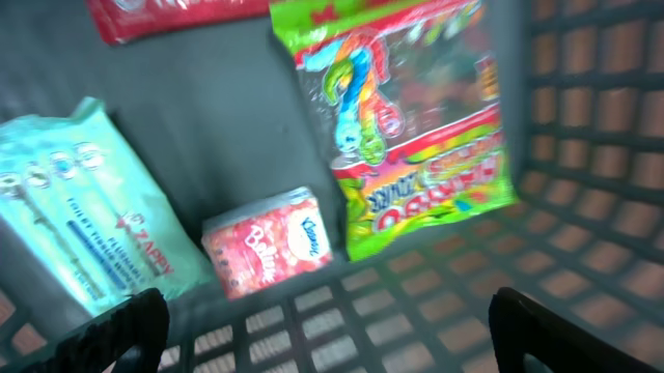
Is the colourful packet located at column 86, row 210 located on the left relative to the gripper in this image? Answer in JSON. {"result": true}
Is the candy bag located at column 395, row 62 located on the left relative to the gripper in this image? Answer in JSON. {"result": false}
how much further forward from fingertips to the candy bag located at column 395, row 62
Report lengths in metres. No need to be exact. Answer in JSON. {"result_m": 0.13}
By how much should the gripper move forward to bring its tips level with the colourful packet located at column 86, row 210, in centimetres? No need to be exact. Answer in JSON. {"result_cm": 8}
